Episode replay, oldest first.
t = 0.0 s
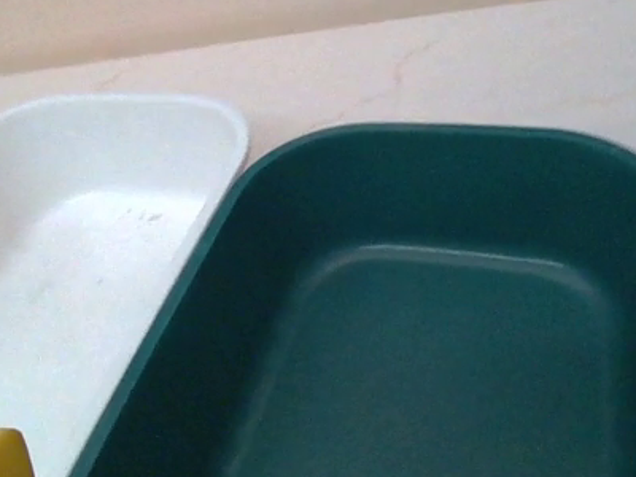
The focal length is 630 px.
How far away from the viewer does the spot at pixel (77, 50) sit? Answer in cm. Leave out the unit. 50.1
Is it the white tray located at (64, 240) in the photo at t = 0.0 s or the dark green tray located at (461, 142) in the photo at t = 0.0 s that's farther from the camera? white tray
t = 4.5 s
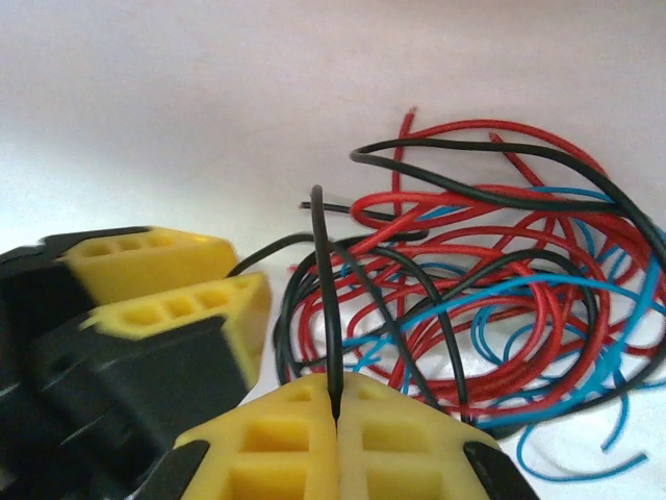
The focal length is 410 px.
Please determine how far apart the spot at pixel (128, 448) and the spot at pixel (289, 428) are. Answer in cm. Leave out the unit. 8.3
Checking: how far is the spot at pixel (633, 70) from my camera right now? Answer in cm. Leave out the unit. 13.4
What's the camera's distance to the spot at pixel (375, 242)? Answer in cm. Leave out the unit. 15.4
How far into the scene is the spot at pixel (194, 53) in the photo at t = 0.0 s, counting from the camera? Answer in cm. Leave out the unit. 47.1
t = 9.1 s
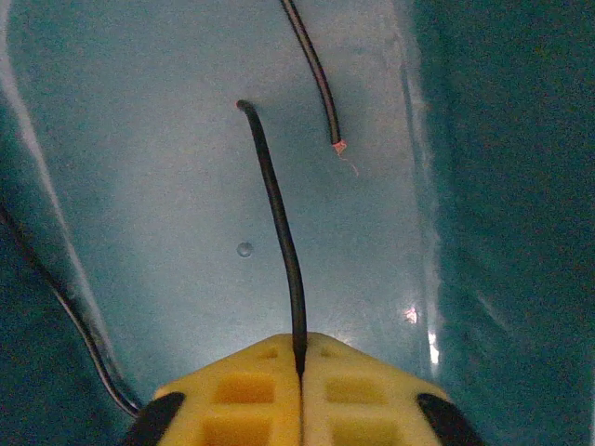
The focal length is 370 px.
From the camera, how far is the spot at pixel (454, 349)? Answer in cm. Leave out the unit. 13.3
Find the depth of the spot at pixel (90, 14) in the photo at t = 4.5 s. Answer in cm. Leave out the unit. 22.4
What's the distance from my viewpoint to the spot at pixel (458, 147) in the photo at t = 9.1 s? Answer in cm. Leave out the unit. 10.7
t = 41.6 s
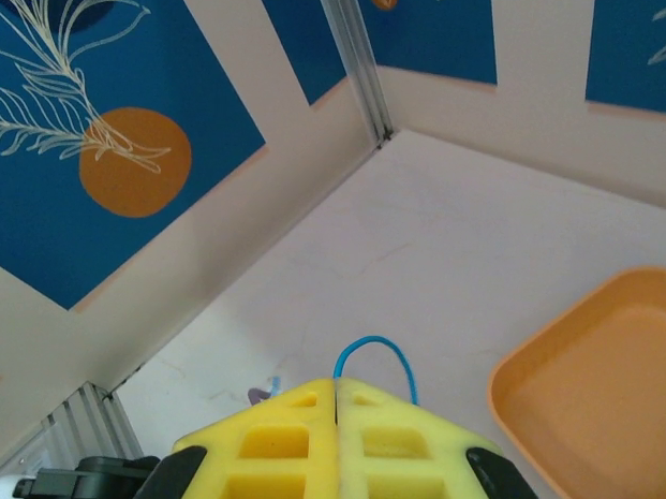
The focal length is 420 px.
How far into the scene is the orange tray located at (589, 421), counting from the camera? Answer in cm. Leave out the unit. 42.0
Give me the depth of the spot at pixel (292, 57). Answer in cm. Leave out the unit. 70.1
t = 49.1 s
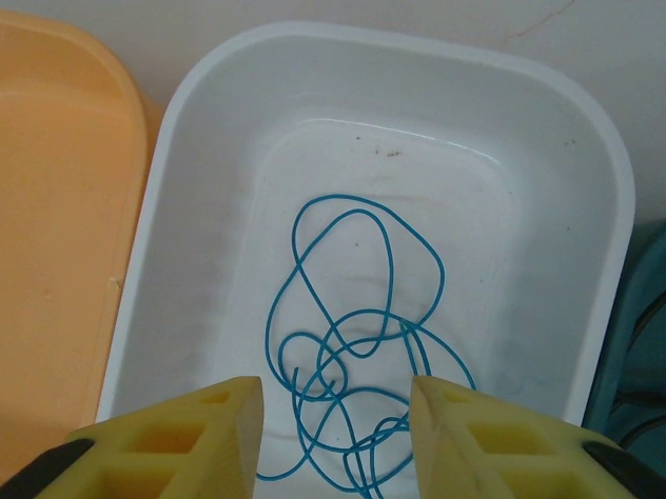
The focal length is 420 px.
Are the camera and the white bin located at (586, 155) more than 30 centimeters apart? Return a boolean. False
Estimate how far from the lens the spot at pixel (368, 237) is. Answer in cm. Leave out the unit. 20.3
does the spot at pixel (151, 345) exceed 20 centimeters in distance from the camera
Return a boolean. False
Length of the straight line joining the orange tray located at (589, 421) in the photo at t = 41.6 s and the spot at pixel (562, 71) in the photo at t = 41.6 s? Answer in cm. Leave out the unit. 41.0
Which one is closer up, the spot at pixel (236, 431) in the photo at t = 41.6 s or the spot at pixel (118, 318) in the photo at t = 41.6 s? spot at pixel (236, 431) in the photo at t = 41.6 s
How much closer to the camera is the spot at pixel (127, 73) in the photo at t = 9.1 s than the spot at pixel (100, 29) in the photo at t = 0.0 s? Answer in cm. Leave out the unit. 37.3
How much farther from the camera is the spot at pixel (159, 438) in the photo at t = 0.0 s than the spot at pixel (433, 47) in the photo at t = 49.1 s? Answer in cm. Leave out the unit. 6.1
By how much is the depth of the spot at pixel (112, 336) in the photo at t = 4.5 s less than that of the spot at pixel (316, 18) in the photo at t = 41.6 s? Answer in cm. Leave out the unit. 58.8
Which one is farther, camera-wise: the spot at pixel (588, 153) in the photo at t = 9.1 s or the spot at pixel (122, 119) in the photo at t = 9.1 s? spot at pixel (122, 119) in the photo at t = 9.1 s
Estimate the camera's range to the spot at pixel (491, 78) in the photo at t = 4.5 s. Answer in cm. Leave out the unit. 15.2
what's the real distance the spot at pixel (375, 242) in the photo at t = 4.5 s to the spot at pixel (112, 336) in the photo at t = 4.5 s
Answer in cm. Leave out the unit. 9.2
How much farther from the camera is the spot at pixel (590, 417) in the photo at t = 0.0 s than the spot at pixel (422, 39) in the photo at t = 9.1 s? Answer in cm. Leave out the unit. 11.2
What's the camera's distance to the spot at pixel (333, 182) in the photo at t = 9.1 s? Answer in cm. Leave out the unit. 12.2
